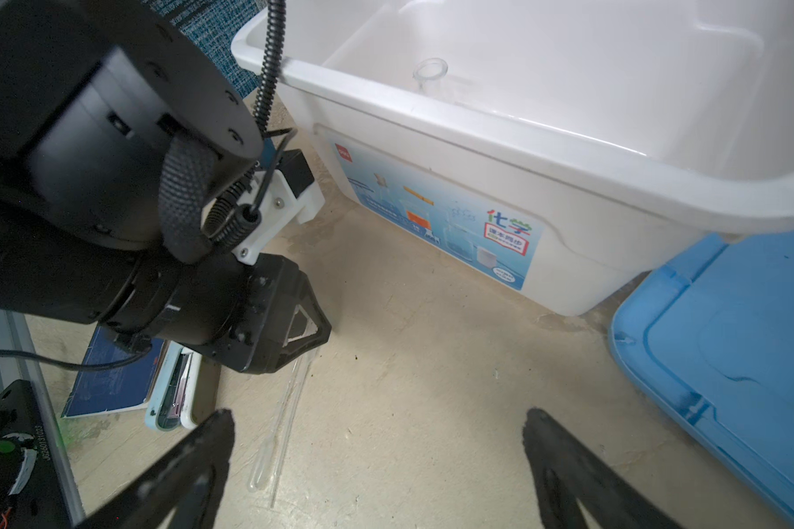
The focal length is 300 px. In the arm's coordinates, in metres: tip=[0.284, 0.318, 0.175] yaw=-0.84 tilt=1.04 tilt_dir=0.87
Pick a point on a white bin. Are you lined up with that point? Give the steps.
White bin: at (615, 120)
Where the gripper would land, going straight down: (425, 446)
Offset right in the image ≈ 0.206 m
Offset up in the image ≈ 0.246 m
Image right, in the arm's axes = (cos(yaw), sin(yaw)) = (cos(-0.84), sin(-0.84)) = (0.667, -0.745)
Image up, in the arm's axes = (-sin(yaw), cos(yaw)) = (0.745, 0.667)
Move = offset right × image right + offset up × image up = 0.206 × (0.667, -0.745) + 0.246 × (0.745, 0.667) = (0.321, 0.011) m
New position = tip + move = (0.284, 0.318) + (0.321, 0.011) = (0.605, 0.329) m
Length of the move = √(0.321² + 0.011²) = 0.321 m
Lined up (within 0.02 m)? 0.321 ≥ 0.02, so no
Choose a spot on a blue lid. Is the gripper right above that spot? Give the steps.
Blue lid: at (709, 329)
Where the gripper would land, going straight down: (425, 446)
Offset right in the image ≈ 0.209 m
Offset up in the image ≈ 0.064 m
Image right, in the arm's axes = (cos(yaw), sin(yaw)) = (cos(-0.84), sin(-0.84)) = (0.667, -0.745)
Image up, in the arm's axes = (-sin(yaw), cos(yaw)) = (0.745, 0.667)
Move = offset right × image right + offset up × image up = 0.209 × (0.667, -0.745) + 0.064 × (0.745, 0.667) = (0.187, -0.113) m
New position = tip + move = (0.284, 0.318) + (0.187, -0.113) = (0.471, 0.205) m
Length of the move = √(0.187² + (-0.113)²) = 0.218 m
Lined up (within 0.02 m)? 0.218 ≥ 0.02, so no
